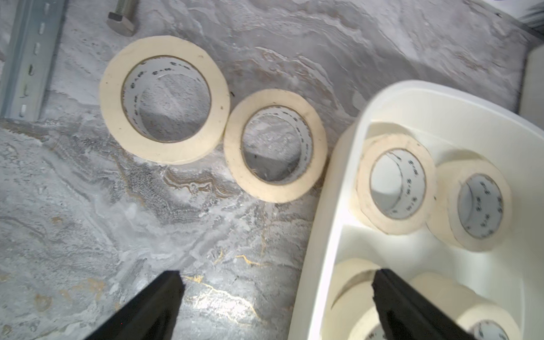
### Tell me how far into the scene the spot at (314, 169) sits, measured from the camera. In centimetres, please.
23.0

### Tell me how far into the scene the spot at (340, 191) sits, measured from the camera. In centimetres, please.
17.6

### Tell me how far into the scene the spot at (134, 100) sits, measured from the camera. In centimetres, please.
21.9

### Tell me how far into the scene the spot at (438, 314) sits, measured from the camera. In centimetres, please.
6.8

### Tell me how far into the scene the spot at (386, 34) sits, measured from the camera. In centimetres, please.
29.4

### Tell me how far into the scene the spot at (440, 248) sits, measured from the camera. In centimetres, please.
30.1

